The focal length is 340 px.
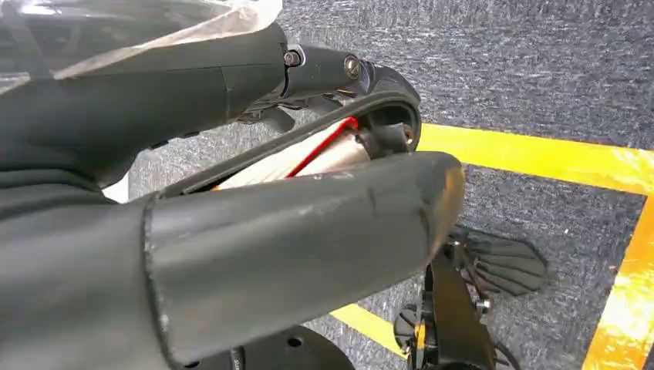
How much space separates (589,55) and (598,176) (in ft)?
0.555

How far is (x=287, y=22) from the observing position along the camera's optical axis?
2.651ft

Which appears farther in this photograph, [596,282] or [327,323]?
[327,323]

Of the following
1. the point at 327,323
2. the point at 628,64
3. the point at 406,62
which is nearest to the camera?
the point at 628,64

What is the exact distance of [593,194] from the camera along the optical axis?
472mm

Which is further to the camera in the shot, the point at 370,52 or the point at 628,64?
the point at 370,52

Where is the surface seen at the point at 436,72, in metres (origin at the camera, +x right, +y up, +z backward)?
(0.198, 0.205, -0.597)

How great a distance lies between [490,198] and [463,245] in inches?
3.56

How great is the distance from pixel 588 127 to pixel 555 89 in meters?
0.071

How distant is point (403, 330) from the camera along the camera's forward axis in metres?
0.704

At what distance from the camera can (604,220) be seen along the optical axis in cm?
46.6

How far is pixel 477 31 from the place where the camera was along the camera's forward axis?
0.551m

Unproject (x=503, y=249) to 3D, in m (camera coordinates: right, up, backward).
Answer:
(0.289, -0.101, -0.541)

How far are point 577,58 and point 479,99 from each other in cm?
13.8

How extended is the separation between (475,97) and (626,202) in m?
0.257

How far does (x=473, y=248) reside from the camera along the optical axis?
1.872 ft

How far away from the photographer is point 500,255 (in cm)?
54.5

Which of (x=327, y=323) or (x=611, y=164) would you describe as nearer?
(x=611, y=164)

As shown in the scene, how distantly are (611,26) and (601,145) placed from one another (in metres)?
0.159

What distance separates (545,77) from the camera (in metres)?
0.497

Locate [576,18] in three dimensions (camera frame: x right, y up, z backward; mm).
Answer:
(355, 239, -470)

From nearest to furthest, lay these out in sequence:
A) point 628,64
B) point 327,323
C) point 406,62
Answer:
point 628,64 → point 406,62 → point 327,323

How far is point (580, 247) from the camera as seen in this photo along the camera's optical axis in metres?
0.485
